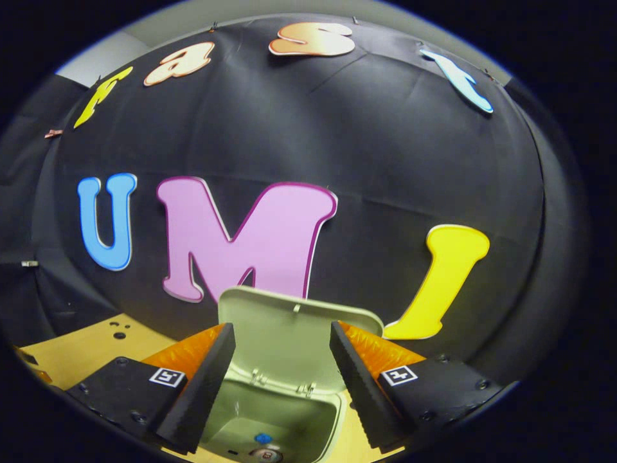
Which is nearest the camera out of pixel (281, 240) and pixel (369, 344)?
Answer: Pixel (369, 344).
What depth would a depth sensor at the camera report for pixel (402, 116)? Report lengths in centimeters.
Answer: 28.5 cm.
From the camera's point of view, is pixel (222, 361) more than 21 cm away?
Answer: No.
